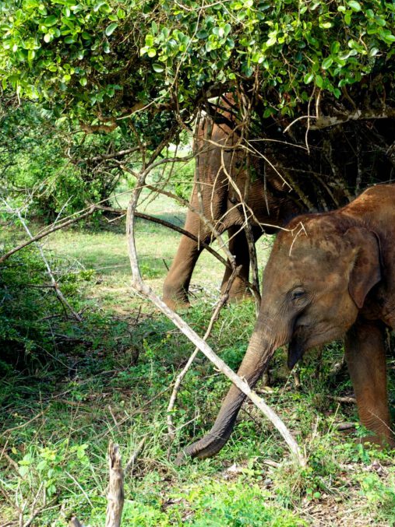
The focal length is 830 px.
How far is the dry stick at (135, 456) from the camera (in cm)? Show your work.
Edge pixels: (146, 435), (125, 472)
Actual size ≈ 26.9 cm
Size in the image = √((146 - 125)² + (472 - 435)²) = 43 px
Distance = focal length × actual size / size in the image = 830 × 26.9 / 43 = 519.2 cm
